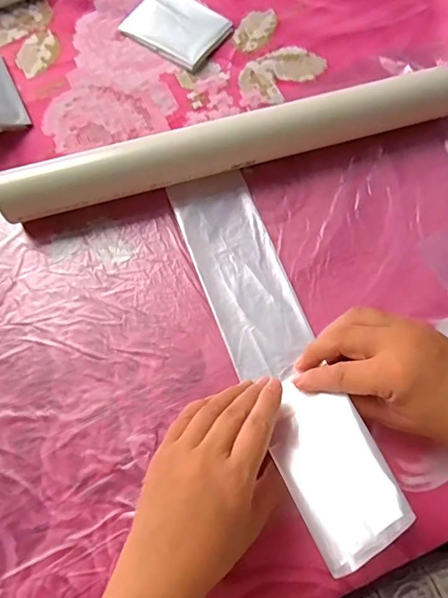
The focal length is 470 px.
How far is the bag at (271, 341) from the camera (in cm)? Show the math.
Opposite edges: (185, 182), (375, 556)
True size: about 29.1 cm
Size in the image = sqrt((375 - 185)^2 + (556 - 182)^2) = 419 px
Depth = focal length * true size / size in the image = 470 * 29.1 / 419 = 32.6 cm
